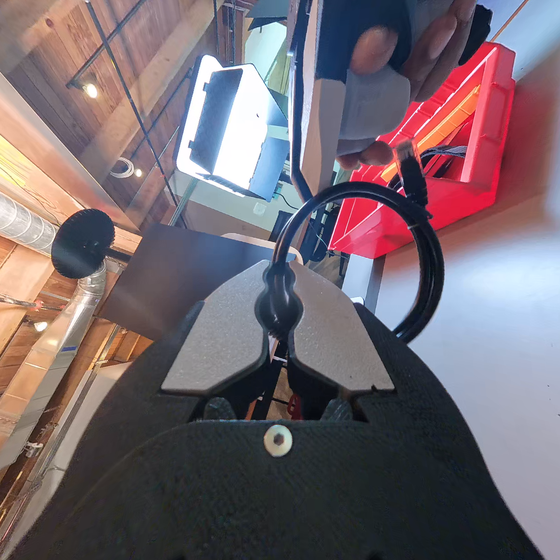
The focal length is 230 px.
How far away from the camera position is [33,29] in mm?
1773

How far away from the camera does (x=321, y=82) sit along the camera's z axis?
0.357 ft

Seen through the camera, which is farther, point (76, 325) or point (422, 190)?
point (76, 325)

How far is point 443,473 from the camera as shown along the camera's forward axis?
0.046 m

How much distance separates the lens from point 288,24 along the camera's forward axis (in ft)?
0.534

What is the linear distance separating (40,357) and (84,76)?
3037mm

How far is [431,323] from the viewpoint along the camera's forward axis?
0.297m

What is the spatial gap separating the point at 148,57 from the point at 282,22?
8.432 ft

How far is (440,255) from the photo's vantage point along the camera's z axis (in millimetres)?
123

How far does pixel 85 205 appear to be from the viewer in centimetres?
242.3

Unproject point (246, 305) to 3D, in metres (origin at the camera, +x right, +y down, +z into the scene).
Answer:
(-0.013, 0.010, 0.093)

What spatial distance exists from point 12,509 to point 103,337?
2233mm

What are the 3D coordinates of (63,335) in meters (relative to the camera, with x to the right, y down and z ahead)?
(-2.370, 0.609, 2.575)

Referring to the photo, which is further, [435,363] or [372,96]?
[435,363]

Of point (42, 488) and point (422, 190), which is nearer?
point (422, 190)

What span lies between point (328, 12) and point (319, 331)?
5.14 inches

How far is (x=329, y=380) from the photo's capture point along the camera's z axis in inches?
2.60
